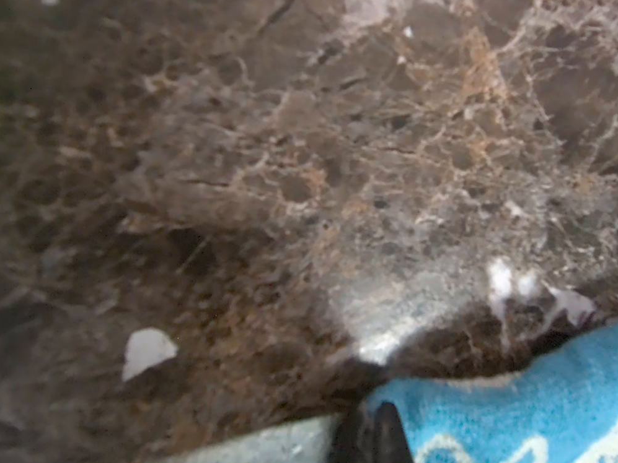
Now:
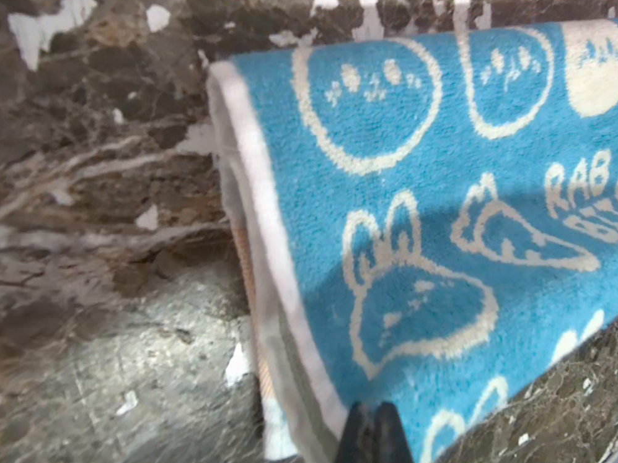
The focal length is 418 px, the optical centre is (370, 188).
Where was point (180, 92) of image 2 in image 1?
out of view
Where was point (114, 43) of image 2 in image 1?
out of view
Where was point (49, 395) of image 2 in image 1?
out of view
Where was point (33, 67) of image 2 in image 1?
out of view
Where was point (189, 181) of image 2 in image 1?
out of view
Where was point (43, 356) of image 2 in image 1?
out of view
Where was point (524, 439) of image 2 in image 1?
out of view
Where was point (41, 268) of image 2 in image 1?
out of view
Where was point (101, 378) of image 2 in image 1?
out of view
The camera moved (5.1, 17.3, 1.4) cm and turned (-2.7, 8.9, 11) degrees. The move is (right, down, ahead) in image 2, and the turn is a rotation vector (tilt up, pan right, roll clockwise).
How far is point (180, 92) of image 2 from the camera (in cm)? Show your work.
Match in image 1: out of view, so can't triangulate
Estimated depth ≈ 11.7 cm
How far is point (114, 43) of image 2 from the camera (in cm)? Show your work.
Match in image 1: out of view, so can't triangulate
Estimated depth ≈ 10.7 cm
